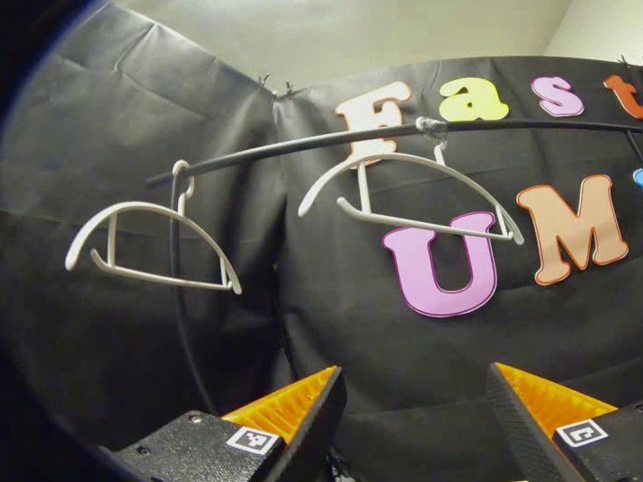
Tell me how far into the scene the black rail at 395,130 sits, measured from the camera. Use centimetres. Roughly is fine.
Answer:
~33 centimetres
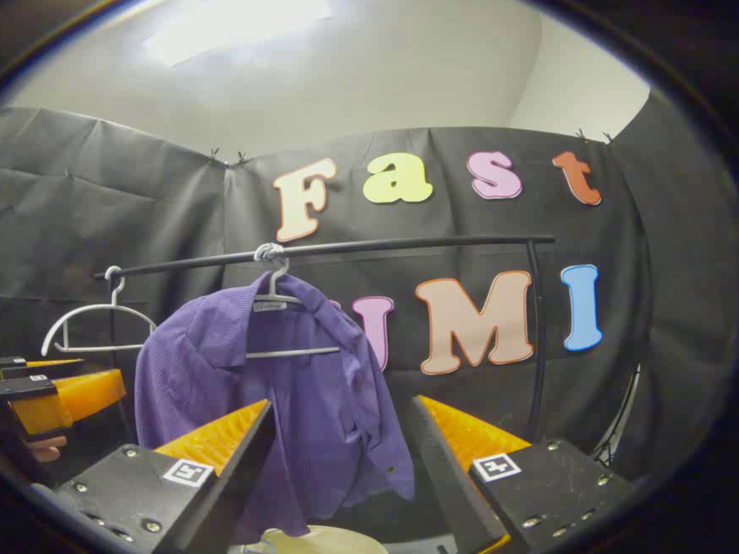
Tell me how far into the scene pixel 317,282 sits, measured from the camera. Use centimetres. Roughly is fine.
Answer:
~84 centimetres
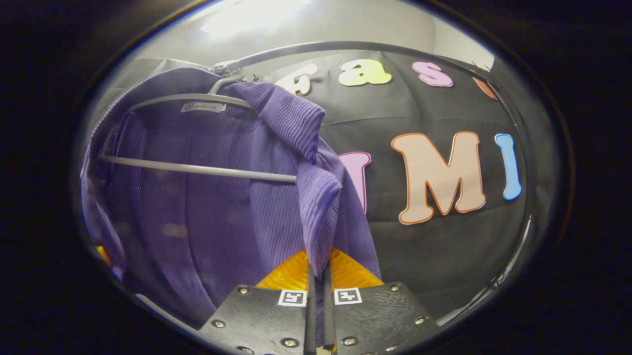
Tell me how far into the scene pixel 218,271 sits, measured from the camera. Use centimetres. Roughly is fine.
Answer:
~12 centimetres
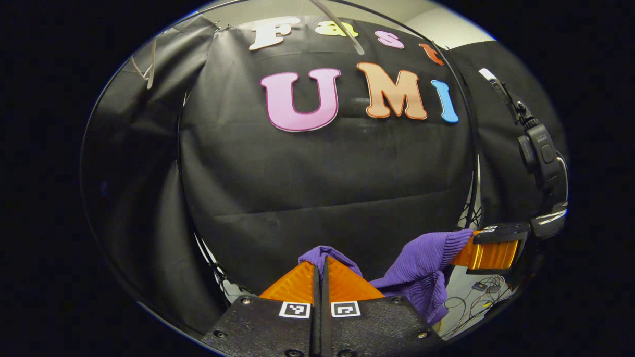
Tell me how far into the scene pixel 370,291 sits, measured from the camera. Use centimetres. Roughly is fine.
Answer:
~8 centimetres
